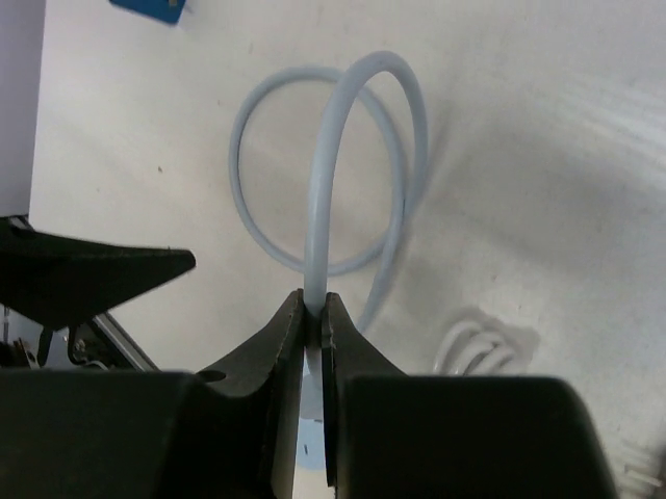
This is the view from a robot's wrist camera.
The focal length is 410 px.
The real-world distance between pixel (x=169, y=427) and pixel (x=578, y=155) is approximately 22.9 cm.
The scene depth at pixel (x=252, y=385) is 6.8 cm.
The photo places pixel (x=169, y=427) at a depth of 3.9 cm.
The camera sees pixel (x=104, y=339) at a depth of 50.0 cm.
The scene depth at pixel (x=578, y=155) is 20.6 cm.
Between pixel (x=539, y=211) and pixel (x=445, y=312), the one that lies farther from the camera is pixel (x=445, y=312).
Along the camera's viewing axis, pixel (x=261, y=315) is 35.0 cm out.
